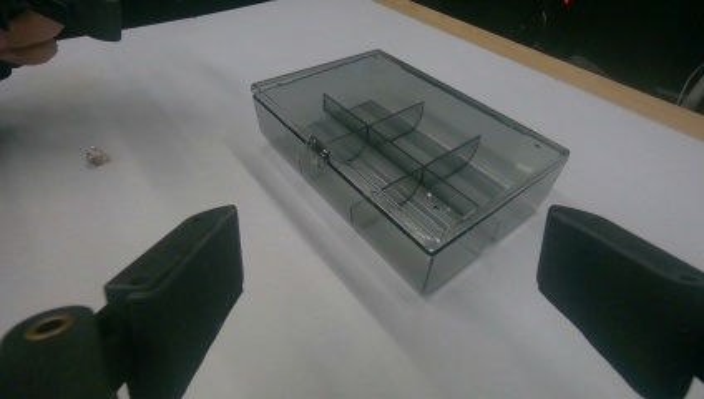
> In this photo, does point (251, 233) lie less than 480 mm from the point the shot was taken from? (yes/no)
Yes
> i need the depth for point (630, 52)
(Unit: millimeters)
1514 mm
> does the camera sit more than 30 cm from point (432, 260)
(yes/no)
No
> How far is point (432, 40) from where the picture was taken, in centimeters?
45.3 cm
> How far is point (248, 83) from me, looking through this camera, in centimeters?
36.8 cm
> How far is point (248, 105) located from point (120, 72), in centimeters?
16.0 cm
